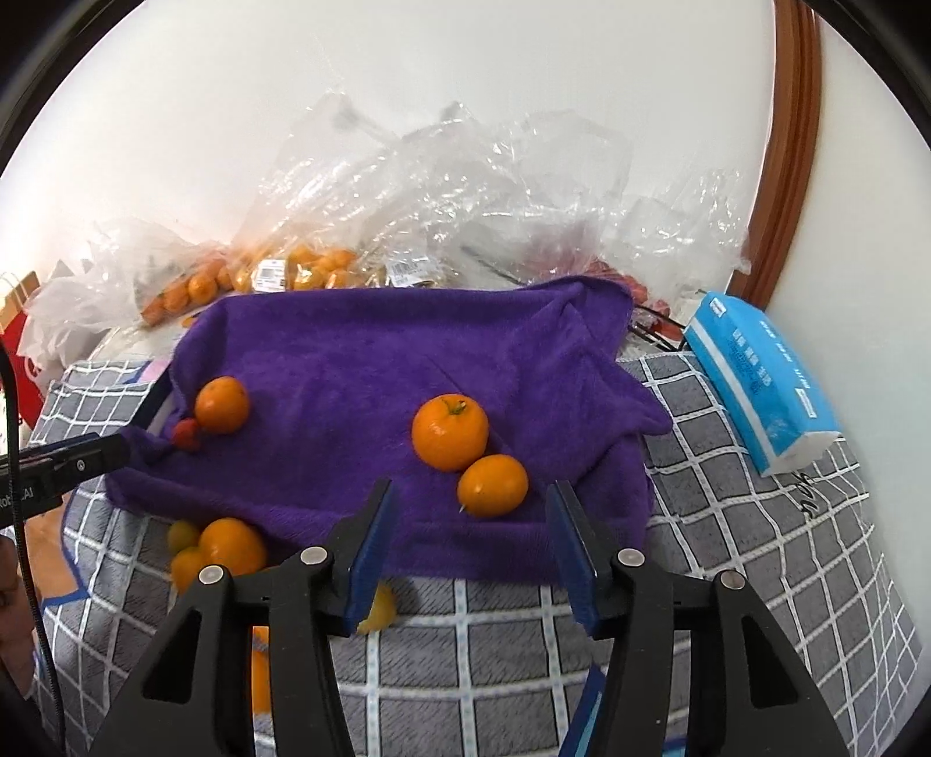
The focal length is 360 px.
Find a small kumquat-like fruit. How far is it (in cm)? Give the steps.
Pixel: (492, 485)
Endpoints: (457, 496), (528, 476)
Size in the image = sqrt((528 - 457)^2 + (496 - 476)^2) = 74 px
Actual size: about 3.6 cm
Distance = focal length * actual size / size in the image = 360 * 3.6 / 74 = 17.5 cm
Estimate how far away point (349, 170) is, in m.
0.303
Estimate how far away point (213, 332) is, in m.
0.255
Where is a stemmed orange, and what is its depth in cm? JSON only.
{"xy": [450, 431], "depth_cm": 18.4}
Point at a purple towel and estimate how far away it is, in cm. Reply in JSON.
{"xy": [373, 373], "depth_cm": 25.8}
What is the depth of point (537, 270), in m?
0.312
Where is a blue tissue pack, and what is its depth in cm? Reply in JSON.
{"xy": [760, 379], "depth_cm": 19.8}
